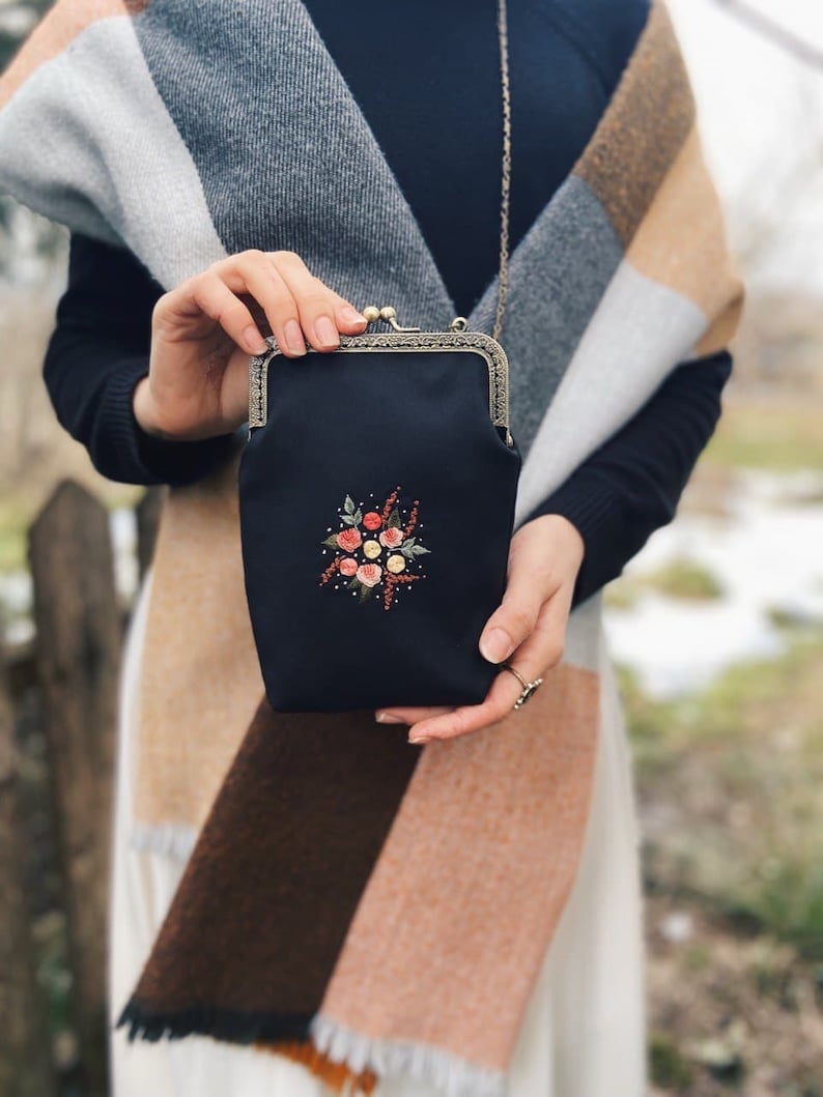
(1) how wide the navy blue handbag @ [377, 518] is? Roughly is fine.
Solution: About 6 inches.
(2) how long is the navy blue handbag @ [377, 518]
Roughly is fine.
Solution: About 8 inches.
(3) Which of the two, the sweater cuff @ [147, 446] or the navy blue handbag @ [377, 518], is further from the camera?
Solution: The sweater cuff.
